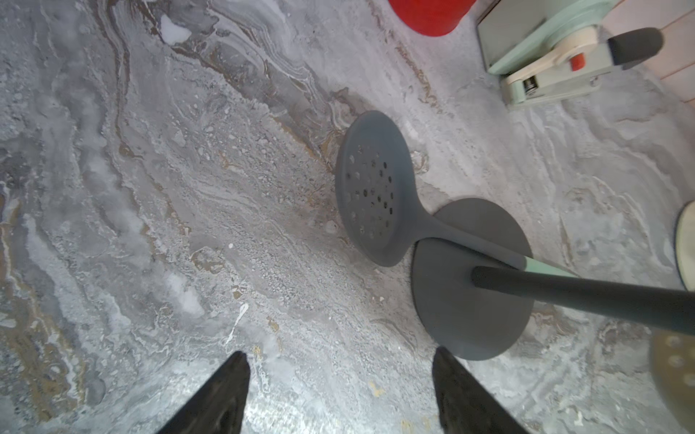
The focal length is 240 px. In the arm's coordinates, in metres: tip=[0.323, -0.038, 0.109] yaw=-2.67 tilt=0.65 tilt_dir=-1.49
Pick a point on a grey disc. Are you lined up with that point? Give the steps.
Grey disc: pixel (474, 320)
Where the gripper would land, going straight down: (307, 308)
Error right in the picture ~ 0.148 m
Error up in the picture ~ -0.017 m
Picture right, in the arm's axes = (cos(yaw), sin(yaw)) = (cos(-2.67), sin(-2.67)) = (-0.891, -0.454)
Picture up, in the arm's axes = (-sin(yaw), cos(yaw)) = (0.454, -0.891)
Move = error right * picture right + error up * picture up = 0.148 * (-0.891, -0.454) + (-0.017) * (0.454, -0.891) = (-0.140, -0.052) m
Target = tip + move = (0.323, -0.038) + (-0.140, -0.052) = (0.183, -0.090) m
Length of the move = sqrt((-0.140)**2 + (-0.052)**2) = 0.149 m
Lined up (within 0.02 m)? 0.149 >= 0.02, so no
